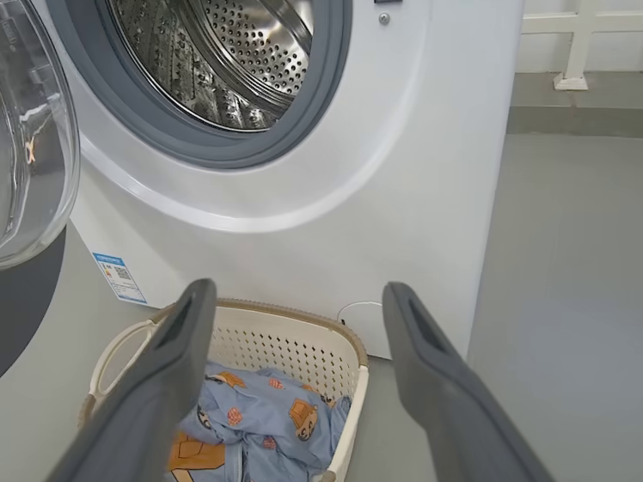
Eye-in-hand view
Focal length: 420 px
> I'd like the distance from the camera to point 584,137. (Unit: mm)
Approximately 1006 mm
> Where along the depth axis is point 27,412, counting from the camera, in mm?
Approximately 578 mm
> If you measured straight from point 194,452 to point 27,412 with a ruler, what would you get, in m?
Approximately 0.314 m
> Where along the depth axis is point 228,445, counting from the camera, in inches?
Approximately 17.7 in
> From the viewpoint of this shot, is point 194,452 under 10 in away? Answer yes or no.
No
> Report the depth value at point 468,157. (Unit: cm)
Approximately 35.7 cm
